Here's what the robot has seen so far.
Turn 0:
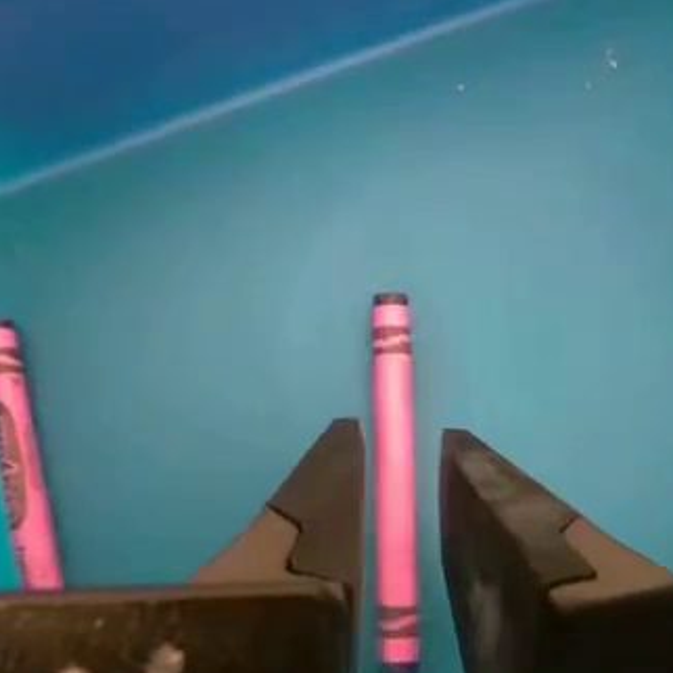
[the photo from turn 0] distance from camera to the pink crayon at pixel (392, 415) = 15.9 cm.
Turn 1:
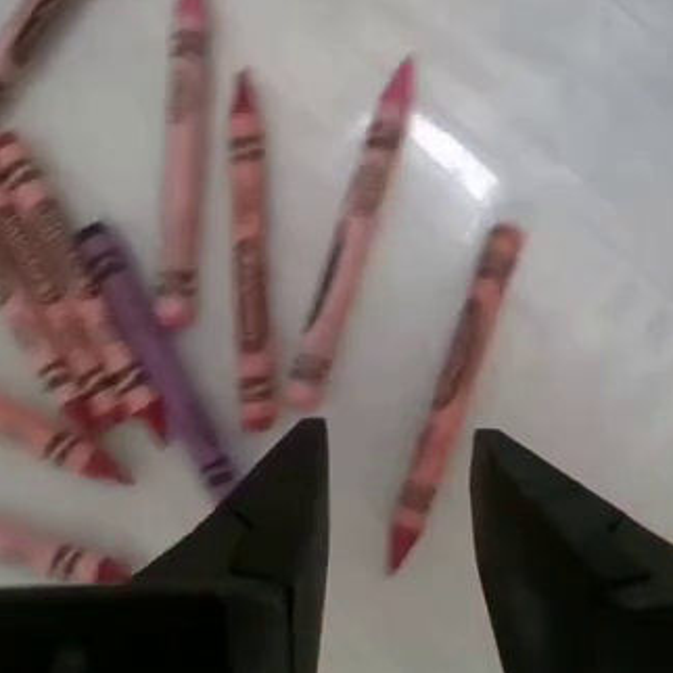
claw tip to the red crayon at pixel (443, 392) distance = 6.3 cm.
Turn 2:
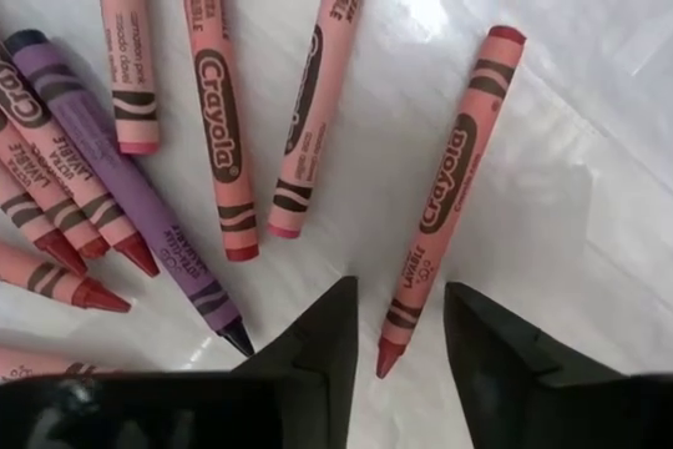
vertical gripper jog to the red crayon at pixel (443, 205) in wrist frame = 2.7 cm up.
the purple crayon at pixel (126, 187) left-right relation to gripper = Left.
